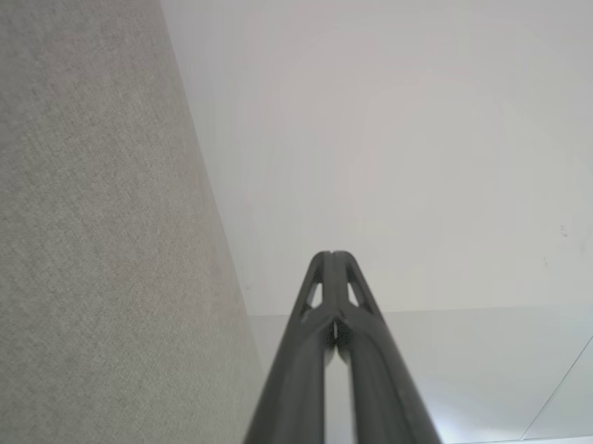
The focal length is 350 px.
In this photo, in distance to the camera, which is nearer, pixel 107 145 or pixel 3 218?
pixel 3 218

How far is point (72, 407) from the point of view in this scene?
0.617 feet

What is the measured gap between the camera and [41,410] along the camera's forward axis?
171 mm

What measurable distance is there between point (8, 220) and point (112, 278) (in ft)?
0.24

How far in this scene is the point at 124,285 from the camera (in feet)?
0.73

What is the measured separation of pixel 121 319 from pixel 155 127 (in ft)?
0.44

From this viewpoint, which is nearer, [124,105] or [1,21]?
[1,21]

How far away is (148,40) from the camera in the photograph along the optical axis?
255mm

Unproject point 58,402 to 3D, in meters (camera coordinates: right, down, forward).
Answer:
(-0.118, 0.089, 0.180)

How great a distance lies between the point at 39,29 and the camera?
0.16m

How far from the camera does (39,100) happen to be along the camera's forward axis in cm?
16.4

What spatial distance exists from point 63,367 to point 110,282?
48mm

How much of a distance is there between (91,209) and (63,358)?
77 mm

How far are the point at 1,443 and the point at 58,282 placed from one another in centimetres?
7.0

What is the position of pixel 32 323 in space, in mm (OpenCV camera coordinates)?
(-119, 46, 164)

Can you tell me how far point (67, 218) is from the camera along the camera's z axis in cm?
18.1

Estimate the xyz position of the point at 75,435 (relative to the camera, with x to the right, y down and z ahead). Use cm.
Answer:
(-11.6, 11.2, 19.0)

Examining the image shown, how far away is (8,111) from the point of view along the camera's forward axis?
150 millimetres

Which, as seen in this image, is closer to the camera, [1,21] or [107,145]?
[1,21]

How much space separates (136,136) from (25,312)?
0.404ft

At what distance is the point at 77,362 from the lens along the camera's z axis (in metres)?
0.19
